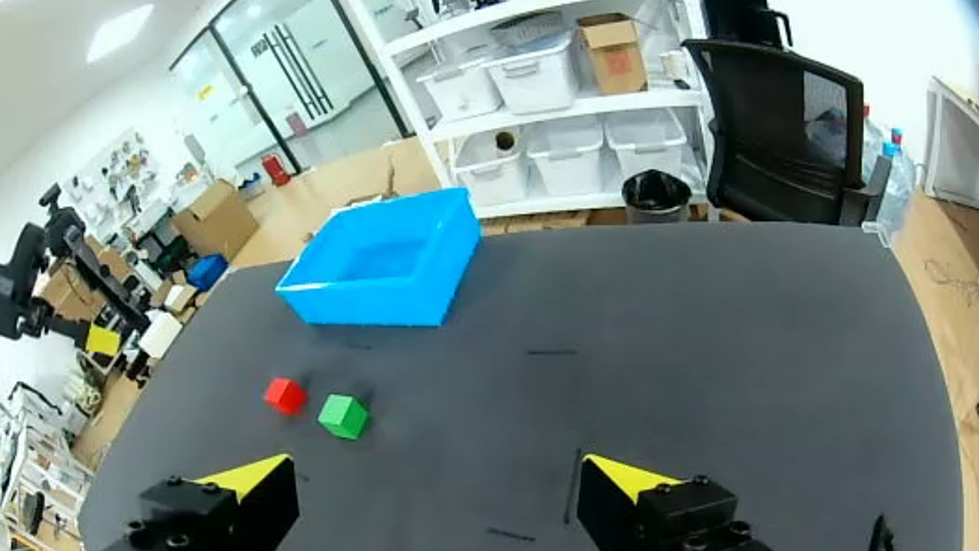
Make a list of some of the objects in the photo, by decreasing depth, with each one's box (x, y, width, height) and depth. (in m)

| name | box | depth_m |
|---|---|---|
| cardboard box | [171, 181, 88, 80] | 2.941 |
| blue plastic bin | [188, 253, 39, 37] | 2.769 |
| white plastic storage box | [454, 132, 75, 75] | 1.531 |
| white plastic storage box | [525, 115, 80, 80] | 1.341 |
| white plastic storage box | [605, 108, 86, 73] | 1.316 |
| white plastic storage box | [417, 58, 86, 63] | 1.299 |
| black trash can | [622, 169, 70, 54] | 1.248 |
| white metal shelf | [430, 87, 274, 54] | 1.133 |
| white plastic storage box | [480, 30, 99, 84] | 1.079 |
| cardboard box | [577, 13, 71, 82] | 0.924 |
| blue plastic bin | [275, 188, 205, 138] | 0.532 |
| red cube | [264, 378, 43, 37] | 0.400 |
| green cube | [318, 395, 51, 44] | 0.342 |

